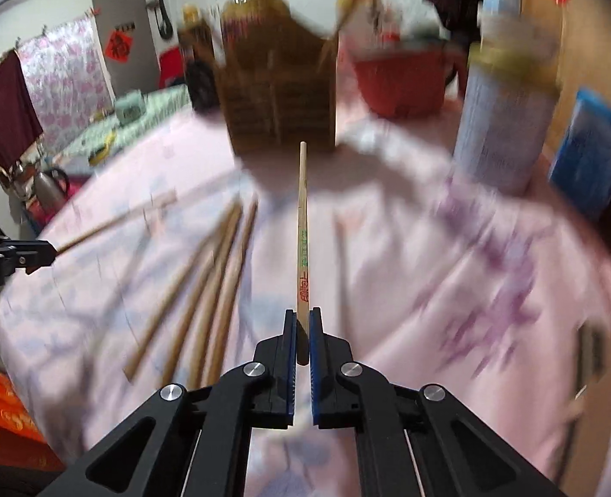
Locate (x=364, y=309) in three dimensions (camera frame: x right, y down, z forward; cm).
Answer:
(4.3, 4.5, 18.8)

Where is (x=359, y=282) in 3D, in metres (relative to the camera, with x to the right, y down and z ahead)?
(0.043, 0.026, 0.204)

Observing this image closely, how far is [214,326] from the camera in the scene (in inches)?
7.29

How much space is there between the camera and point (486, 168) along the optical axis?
0.864 ft

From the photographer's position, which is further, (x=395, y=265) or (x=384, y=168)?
(x=384, y=168)

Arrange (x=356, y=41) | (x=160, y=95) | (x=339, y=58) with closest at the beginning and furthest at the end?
(x=356, y=41) < (x=339, y=58) < (x=160, y=95)

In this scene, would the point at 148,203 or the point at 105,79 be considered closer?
the point at 148,203

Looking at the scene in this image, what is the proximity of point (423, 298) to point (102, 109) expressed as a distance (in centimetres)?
288.1

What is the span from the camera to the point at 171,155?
1.267 ft

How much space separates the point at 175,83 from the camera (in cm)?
196.6

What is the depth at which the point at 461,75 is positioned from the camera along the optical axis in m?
0.32

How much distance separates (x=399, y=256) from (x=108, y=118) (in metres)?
2.46

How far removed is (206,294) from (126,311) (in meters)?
0.08

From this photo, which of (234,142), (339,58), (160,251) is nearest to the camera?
(160,251)

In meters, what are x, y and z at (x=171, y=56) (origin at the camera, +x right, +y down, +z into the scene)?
(-1.424, -2.054, 2.024)

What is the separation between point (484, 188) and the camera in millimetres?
277

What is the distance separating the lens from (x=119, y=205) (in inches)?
11.91

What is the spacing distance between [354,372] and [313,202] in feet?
0.71

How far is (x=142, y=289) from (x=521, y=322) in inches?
12.95

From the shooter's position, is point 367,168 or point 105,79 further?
point 105,79

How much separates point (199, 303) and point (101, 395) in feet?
0.40

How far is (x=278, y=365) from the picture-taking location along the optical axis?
0.08 meters

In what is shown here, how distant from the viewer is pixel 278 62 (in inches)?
10.04
